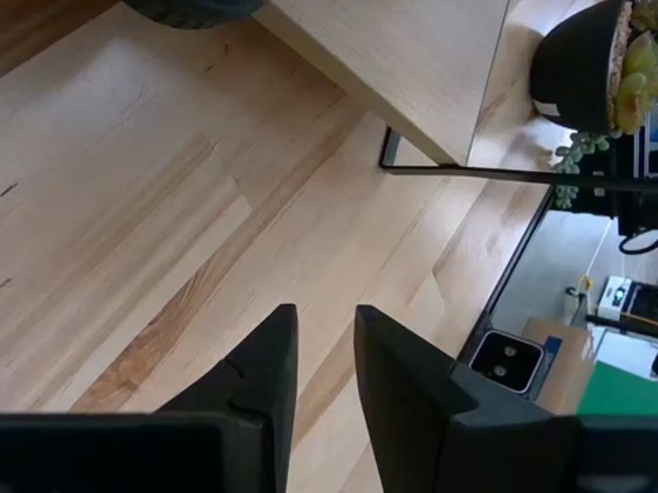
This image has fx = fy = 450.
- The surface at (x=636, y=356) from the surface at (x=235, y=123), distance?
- 395.5 centimeters
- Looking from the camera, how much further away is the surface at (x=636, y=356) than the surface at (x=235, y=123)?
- 315.6 centimeters
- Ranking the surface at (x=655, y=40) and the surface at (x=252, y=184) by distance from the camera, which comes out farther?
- the surface at (x=655, y=40)
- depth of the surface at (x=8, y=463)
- 3.2 centimeters
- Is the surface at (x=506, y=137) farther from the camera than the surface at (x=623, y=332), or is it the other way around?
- the surface at (x=623, y=332)
